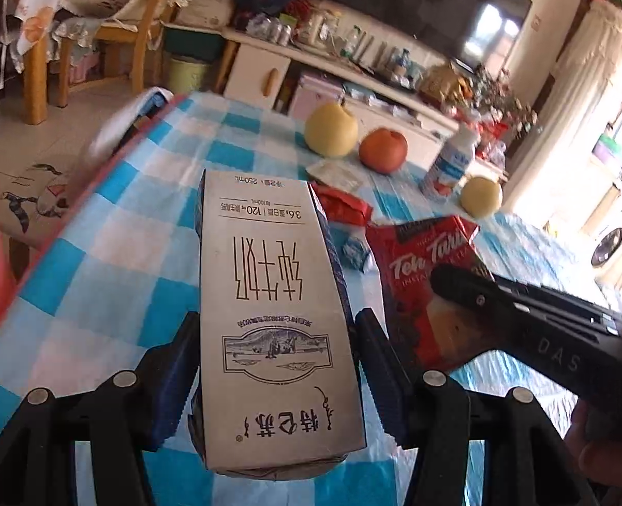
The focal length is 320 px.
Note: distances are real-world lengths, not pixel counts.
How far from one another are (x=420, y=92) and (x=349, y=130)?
4.886 ft

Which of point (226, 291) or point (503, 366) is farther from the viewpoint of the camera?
point (503, 366)

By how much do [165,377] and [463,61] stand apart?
2031 mm

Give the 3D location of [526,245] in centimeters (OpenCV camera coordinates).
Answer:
(46.6, -1.0, 56.9)

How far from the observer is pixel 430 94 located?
154.8 centimetres

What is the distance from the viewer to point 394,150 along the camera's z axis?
450 mm

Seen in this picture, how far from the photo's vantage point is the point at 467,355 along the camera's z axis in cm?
14.6

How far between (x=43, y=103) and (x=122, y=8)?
52.1cm

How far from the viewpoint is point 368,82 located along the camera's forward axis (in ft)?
4.393

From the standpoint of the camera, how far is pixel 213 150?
13.60 inches

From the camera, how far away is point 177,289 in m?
0.201

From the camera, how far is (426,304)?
17.4cm

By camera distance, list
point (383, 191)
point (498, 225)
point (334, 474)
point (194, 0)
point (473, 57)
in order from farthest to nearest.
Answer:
1. point (473, 57)
2. point (194, 0)
3. point (498, 225)
4. point (383, 191)
5. point (334, 474)

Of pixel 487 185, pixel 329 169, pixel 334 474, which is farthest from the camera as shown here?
pixel 487 185

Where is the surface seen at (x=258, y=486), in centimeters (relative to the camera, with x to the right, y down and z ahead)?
(-2.4, 12.5, 13.4)

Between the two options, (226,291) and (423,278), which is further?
(423,278)

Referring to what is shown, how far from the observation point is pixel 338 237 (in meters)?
0.314

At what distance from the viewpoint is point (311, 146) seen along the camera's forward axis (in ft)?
1.416

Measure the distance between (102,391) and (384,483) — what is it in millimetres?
176

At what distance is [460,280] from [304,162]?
29.9 centimetres

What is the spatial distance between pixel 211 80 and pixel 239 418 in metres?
1.627

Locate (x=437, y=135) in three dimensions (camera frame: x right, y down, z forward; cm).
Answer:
(69.6, -62.2, 154.3)

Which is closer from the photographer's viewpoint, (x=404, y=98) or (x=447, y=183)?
(x=447, y=183)
